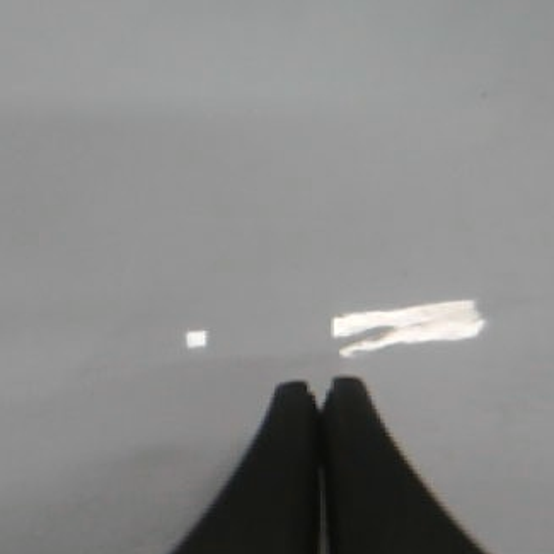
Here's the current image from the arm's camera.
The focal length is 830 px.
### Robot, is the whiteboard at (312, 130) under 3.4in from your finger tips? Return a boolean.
True

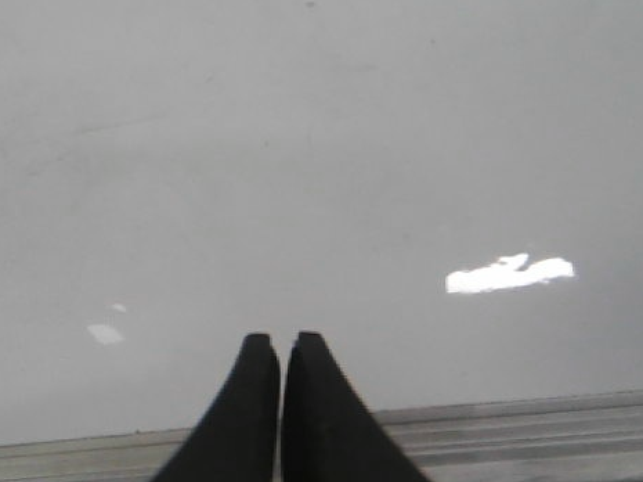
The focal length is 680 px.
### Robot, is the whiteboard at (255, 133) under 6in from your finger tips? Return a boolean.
True

